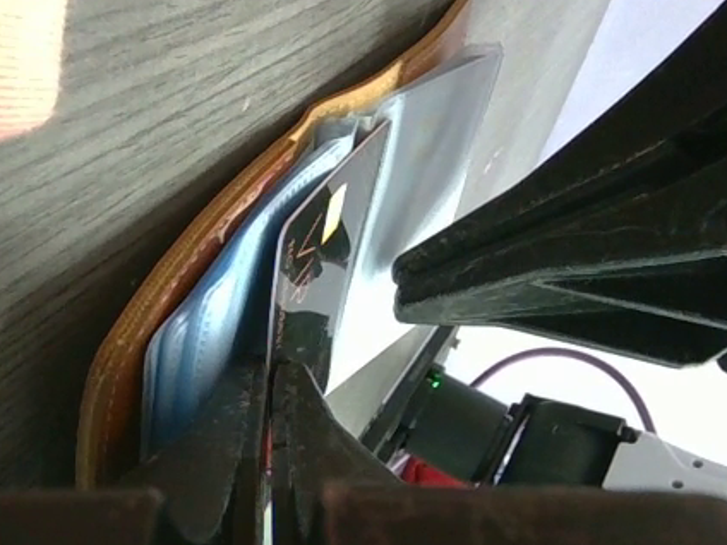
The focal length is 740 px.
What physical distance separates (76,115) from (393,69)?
0.097 meters

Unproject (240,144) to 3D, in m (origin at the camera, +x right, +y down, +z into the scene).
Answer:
(-0.020, -0.021, 0.120)

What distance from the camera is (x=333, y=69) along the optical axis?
0.143 meters

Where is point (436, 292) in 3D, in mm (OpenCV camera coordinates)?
(17, 5, 182)

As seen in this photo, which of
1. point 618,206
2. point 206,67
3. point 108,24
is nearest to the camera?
point 108,24

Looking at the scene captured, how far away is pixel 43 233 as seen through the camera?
0.083m

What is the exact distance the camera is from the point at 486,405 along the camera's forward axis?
51.0 cm

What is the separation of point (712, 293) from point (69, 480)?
0.145 m

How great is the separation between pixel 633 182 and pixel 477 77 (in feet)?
0.234

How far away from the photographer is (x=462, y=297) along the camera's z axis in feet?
0.592

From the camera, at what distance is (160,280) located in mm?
107

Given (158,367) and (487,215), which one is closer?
(158,367)

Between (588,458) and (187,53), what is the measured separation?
0.427 m

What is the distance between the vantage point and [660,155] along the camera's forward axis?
160 millimetres

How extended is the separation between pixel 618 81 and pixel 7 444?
64.4 centimetres

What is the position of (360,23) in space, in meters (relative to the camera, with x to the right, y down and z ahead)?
(-0.001, -0.048, 0.144)

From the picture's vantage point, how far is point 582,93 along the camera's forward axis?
0.670 m

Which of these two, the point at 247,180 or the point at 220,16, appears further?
the point at 247,180

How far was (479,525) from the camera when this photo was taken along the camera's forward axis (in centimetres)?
3.4

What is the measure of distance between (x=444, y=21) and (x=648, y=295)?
0.268ft

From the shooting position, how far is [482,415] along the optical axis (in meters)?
0.502

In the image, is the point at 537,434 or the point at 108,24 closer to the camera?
the point at 108,24

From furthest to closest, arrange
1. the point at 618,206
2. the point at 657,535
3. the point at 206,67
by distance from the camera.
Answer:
the point at 618,206 > the point at 206,67 > the point at 657,535
